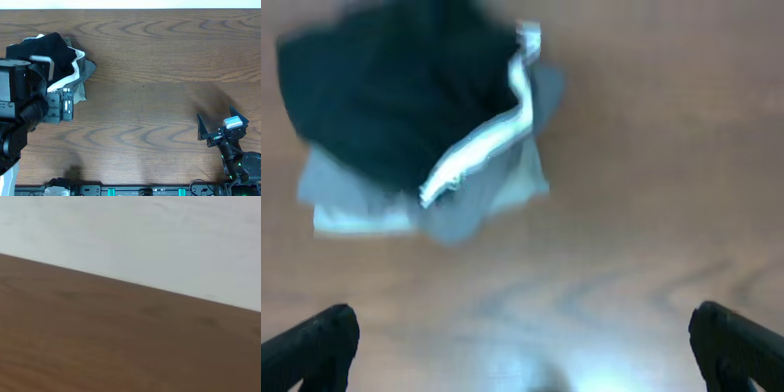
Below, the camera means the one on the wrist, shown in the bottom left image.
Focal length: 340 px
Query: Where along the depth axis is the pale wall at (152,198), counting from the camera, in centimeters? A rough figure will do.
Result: The camera sees the pale wall at (152,198) at a depth of 57cm.
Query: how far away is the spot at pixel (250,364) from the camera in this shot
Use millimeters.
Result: The distance between the lens and the spot at pixel (250,364) is 475mm.
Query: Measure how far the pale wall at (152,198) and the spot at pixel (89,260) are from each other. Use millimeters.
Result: Going straight from the pale wall at (152,198) to the spot at pixel (89,260) covers 148mm.
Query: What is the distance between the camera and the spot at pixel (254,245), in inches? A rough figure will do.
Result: Seen from the camera, the spot at pixel (254,245) lies at a depth of 23in.
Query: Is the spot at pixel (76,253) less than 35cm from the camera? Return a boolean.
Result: false
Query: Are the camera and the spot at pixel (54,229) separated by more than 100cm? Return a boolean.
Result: false
